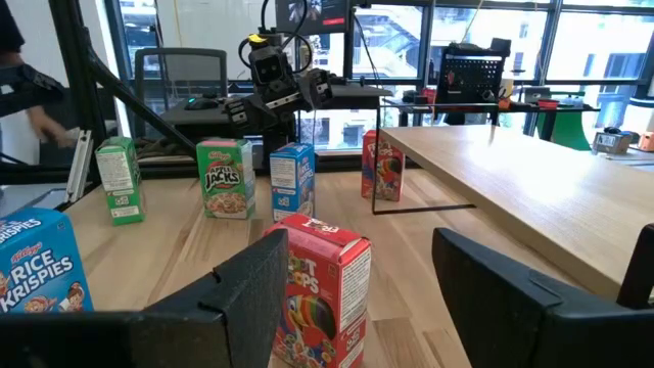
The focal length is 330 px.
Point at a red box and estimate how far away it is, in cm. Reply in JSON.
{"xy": [321, 330], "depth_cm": 24.6}
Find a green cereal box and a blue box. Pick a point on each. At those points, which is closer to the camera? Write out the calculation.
Green cereal box: pixel (226, 168), depth ≈ 51.1 cm
Blue box: pixel (291, 158), depth ≈ 44.9 cm
Comparison: 44.9 < 51.1
Closer to the camera: blue box
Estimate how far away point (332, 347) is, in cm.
24.4
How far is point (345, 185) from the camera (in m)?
0.69
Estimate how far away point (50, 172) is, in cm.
69.2
